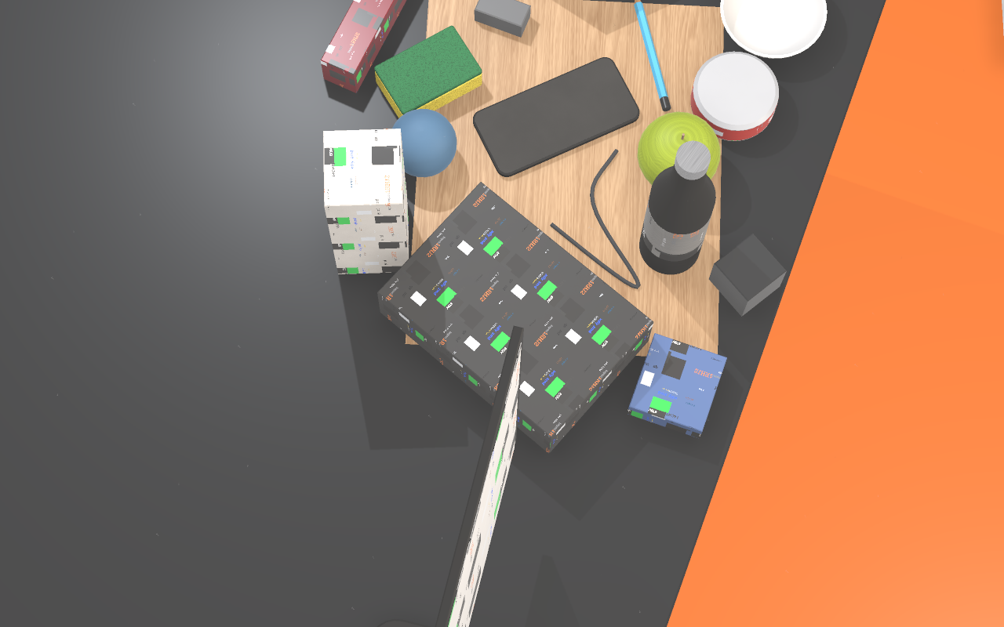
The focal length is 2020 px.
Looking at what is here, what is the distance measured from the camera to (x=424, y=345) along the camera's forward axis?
6.332 feet

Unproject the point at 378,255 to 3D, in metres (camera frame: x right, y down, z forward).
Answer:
(-0.117, -0.055, 1.919)

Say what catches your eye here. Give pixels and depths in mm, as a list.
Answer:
- phone (555, 117): 2013 mm
- cube (747, 274): 1921 mm

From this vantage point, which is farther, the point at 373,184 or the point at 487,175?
the point at 487,175

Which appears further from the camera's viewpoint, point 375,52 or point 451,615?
point 375,52

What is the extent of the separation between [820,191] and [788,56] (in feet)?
2.93

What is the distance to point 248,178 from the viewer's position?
6.556 ft

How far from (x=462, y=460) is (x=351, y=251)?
0.735 ft

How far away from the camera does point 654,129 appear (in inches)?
76.72

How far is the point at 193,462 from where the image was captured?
6.267 feet

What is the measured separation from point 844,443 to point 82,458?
4.019 feet

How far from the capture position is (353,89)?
202.1 centimetres

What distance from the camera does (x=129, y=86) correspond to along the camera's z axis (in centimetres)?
202.7

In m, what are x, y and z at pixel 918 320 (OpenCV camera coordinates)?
(0.582, 0.009, 2.831)

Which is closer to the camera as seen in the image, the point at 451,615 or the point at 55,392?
the point at 451,615

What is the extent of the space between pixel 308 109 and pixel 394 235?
223 millimetres

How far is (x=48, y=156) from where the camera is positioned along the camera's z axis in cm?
200.3

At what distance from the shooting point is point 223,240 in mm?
1978
